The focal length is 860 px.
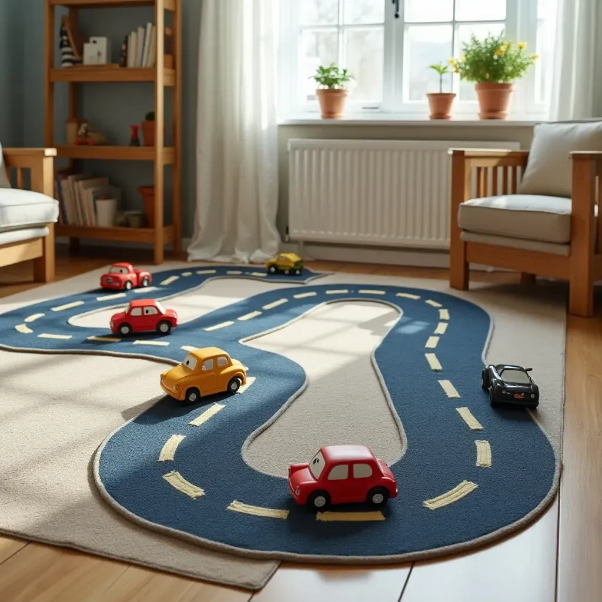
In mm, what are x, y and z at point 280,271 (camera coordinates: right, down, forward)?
(-97, -136, 4023)

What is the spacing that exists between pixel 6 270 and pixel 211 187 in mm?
1125

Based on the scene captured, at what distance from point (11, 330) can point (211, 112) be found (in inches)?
79.3

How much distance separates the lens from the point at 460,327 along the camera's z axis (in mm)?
2939

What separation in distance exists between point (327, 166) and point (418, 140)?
1.57ft

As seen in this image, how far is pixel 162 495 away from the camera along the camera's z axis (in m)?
1.55

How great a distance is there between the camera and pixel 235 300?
3408 millimetres

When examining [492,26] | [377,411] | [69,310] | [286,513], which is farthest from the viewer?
[492,26]

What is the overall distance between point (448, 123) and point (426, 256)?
675 mm

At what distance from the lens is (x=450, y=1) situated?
14.0 feet

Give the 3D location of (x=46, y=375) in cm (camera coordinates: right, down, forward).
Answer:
(-68, 20, 231)

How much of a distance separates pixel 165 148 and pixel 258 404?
2.59 m

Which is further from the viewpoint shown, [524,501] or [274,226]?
[274,226]

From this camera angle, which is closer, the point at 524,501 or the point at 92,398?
the point at 524,501

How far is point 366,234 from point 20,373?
2.39 meters

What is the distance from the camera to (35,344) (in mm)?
2619

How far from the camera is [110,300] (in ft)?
11.0

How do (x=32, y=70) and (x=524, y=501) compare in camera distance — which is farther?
(x=32, y=70)

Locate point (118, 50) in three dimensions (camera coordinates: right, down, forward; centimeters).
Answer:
(-98, -135, 464)

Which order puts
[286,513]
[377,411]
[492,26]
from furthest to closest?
[492,26]
[377,411]
[286,513]

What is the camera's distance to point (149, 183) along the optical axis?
15.6ft

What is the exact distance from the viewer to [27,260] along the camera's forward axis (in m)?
3.89

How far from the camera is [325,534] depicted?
143 centimetres
